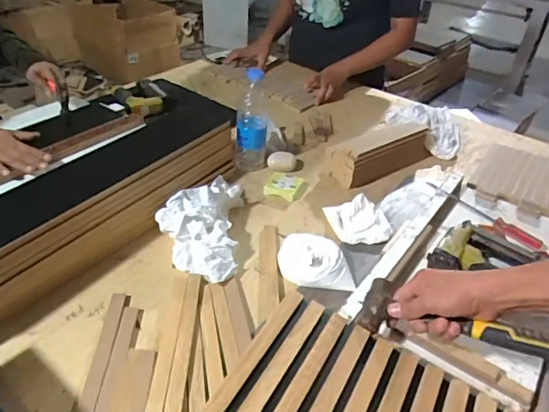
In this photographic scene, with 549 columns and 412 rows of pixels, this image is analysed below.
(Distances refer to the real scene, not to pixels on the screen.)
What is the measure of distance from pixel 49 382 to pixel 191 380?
180 millimetres

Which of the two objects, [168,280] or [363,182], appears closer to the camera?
[168,280]

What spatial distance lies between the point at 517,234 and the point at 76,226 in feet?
2.420

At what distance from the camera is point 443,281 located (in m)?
0.521

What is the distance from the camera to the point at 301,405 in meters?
0.480

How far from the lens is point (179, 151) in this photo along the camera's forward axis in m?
0.800

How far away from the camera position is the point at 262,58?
144.3 centimetres

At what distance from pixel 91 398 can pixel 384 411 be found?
352 millimetres

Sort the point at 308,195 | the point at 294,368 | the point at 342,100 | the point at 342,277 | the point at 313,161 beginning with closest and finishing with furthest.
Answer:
the point at 294,368
the point at 342,277
the point at 308,195
the point at 313,161
the point at 342,100

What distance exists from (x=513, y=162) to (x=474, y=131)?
0.173 meters

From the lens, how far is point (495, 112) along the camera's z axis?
7.954 ft

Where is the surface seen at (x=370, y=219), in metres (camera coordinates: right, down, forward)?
(0.174, 0.025, 0.812)

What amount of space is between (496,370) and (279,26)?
1226mm

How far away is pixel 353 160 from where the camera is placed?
0.896 meters

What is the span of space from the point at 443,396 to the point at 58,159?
79.0 centimetres

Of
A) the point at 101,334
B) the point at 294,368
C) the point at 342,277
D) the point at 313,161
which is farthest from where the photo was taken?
the point at 313,161

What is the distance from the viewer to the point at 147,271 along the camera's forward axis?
715 mm

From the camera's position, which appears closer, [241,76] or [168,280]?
[168,280]

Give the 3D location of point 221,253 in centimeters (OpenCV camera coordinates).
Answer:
(-8.4, 7.5, 70.6)

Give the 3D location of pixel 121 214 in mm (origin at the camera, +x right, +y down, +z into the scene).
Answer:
(-253, 13, 741)

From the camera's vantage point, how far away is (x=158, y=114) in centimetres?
112.3

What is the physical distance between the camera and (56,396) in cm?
54.9

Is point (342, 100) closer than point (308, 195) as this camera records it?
No
